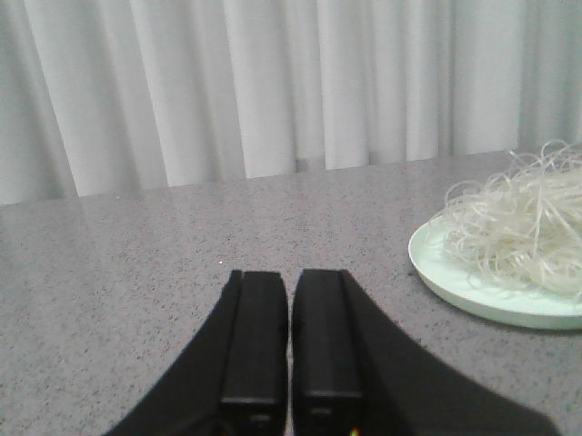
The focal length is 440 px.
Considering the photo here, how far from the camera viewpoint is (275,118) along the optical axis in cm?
71.7

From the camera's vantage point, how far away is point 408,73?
688 mm

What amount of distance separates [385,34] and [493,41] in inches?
6.21

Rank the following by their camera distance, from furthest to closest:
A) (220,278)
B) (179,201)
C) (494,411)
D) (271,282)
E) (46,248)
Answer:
(179,201) → (46,248) → (220,278) → (271,282) → (494,411)

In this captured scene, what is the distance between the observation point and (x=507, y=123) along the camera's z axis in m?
0.701

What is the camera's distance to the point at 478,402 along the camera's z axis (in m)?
0.063

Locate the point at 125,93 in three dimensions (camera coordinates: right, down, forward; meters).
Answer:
(-0.272, -0.172, 0.736)

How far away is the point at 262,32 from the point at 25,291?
0.463 metres

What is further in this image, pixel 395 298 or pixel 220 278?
pixel 220 278

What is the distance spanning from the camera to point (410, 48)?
2.204 feet

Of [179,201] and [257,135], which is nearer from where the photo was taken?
[179,201]

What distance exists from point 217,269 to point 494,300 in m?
0.257

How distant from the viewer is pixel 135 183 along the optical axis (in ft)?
2.591

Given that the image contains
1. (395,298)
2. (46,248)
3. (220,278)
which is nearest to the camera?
(395,298)

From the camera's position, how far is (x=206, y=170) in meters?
0.761

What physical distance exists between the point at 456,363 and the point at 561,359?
0.066m

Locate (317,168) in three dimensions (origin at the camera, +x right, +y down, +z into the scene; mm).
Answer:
(45, -51, 770)

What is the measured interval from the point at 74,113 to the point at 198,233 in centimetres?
33.0

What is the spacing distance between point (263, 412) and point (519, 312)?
0.289 m

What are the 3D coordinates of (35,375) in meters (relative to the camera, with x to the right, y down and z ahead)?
(-0.192, 0.133, 0.336)

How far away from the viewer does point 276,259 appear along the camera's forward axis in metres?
0.464

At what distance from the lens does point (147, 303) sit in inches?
16.22
